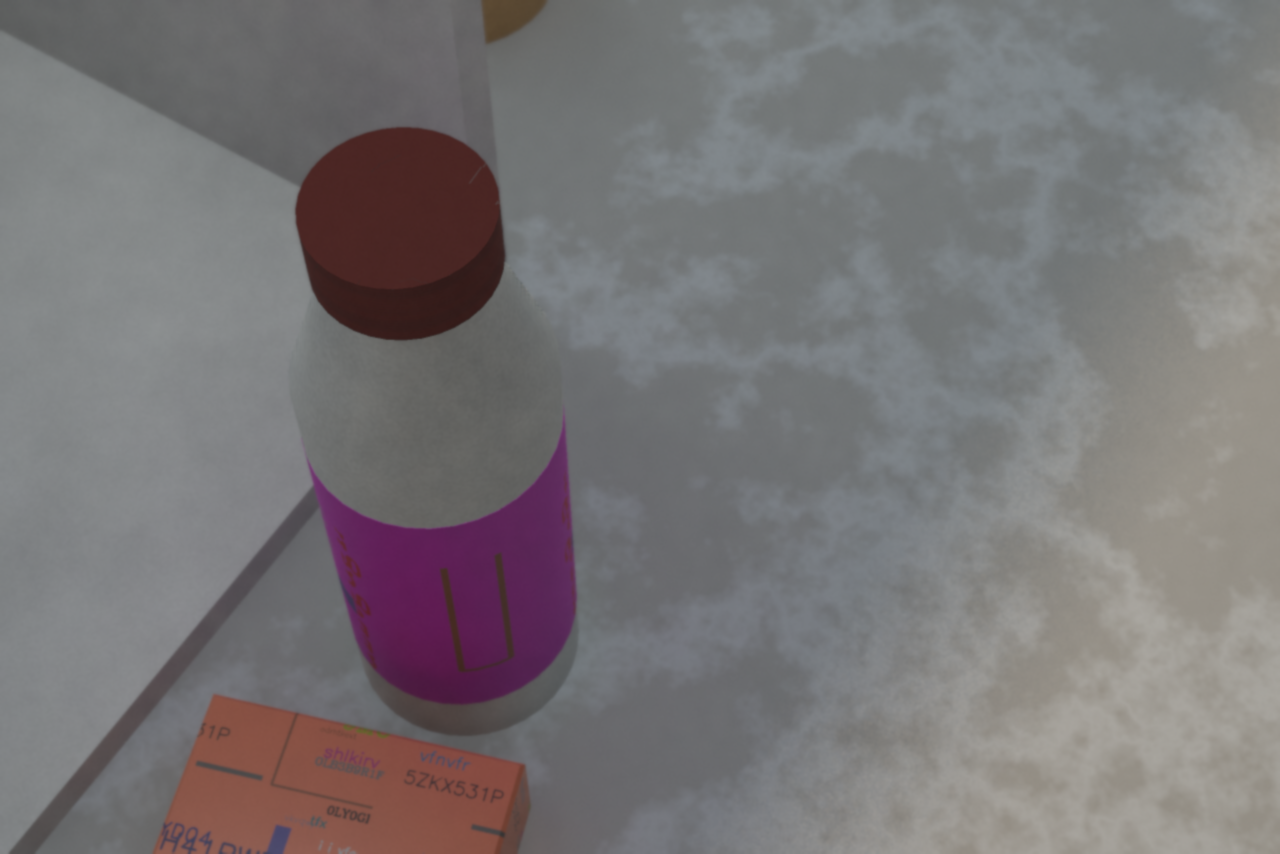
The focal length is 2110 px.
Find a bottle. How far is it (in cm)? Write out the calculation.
Position in the image: (434, 433)
Opposite edges: (308, 463), (562, 398)
Size in the image = sqrt((562 - 308)^2 + (463 - 398)^2) = 262 px
True size: about 4.3 cm
Depth = focal length * true size / size in the image = 2110 * 4.3 / 262 = 34.6 cm
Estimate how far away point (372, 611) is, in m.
0.380
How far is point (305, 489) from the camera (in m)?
0.436
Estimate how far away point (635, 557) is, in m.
0.437
